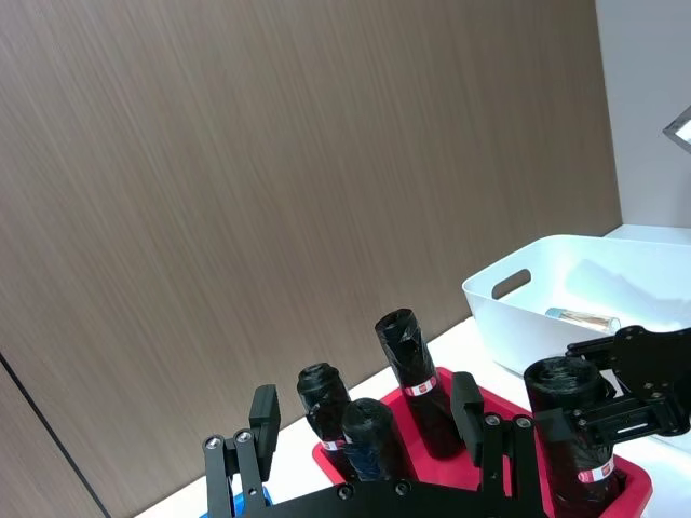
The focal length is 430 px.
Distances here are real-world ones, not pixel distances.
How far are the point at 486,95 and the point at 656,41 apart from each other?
0.309 m

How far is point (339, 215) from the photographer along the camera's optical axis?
1.954 ft

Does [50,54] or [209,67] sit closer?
[50,54]

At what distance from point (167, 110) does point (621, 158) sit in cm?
81.3

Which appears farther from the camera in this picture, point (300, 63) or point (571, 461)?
point (300, 63)

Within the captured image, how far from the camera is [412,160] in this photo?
0.636 m

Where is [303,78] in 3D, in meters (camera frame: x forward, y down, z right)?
(0.550, -0.227, -0.056)

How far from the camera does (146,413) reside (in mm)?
514

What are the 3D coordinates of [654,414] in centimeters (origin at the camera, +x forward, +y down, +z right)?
(23.5, 9.0, 17.2)

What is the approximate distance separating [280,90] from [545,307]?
0.493 m

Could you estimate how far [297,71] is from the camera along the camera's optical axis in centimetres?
54.5

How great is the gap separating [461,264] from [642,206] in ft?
1.363

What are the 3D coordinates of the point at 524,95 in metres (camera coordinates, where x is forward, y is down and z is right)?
(0.716, -0.267, 0.300)

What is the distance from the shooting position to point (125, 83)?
0.465 meters

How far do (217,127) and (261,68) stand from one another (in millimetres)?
94

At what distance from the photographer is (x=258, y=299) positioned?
0.559m

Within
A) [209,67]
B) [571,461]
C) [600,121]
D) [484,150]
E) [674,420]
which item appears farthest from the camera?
[600,121]

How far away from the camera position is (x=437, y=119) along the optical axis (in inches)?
25.45

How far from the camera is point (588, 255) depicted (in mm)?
600

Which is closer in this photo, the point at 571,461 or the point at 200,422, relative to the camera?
the point at 571,461

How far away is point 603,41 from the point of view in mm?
775

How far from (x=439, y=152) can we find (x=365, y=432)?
47.8 cm

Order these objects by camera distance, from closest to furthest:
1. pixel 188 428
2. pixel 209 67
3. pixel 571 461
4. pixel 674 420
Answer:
pixel 674 420 < pixel 571 461 < pixel 209 67 < pixel 188 428
